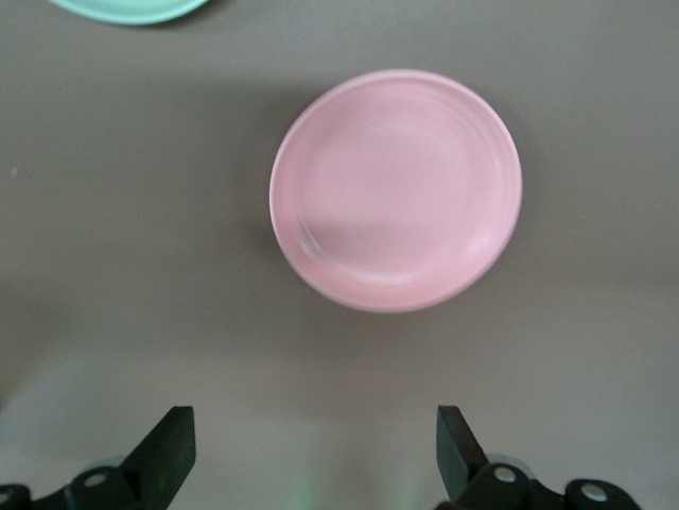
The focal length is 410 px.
Distance from the claw tips to the pale pink plate seen at [395, 191] is estimated at 22 cm.
